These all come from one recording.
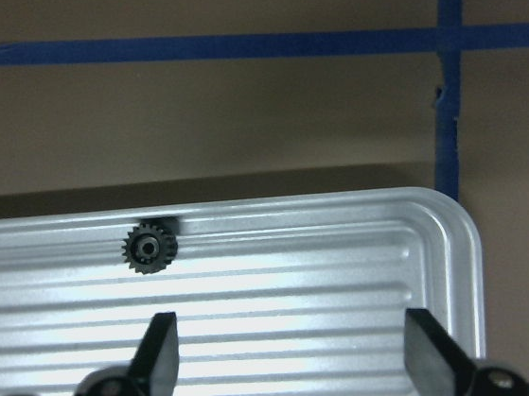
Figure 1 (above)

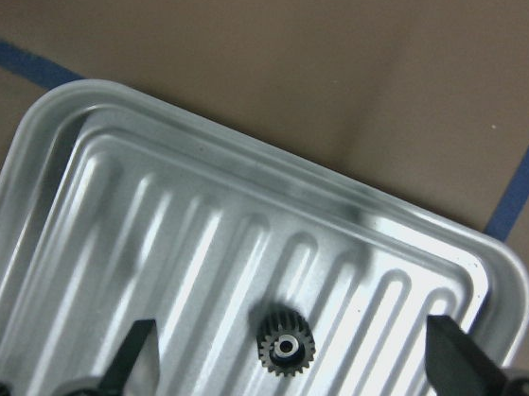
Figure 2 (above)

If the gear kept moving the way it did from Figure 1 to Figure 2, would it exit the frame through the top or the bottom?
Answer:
The bottom.
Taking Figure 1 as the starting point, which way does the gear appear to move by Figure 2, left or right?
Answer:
Right.
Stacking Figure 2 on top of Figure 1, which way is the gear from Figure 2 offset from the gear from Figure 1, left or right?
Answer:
Right.
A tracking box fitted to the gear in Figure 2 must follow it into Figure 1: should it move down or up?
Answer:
Up.
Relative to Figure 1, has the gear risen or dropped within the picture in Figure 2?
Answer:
Dropped.
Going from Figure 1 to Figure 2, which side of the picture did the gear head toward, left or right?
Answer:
Right.
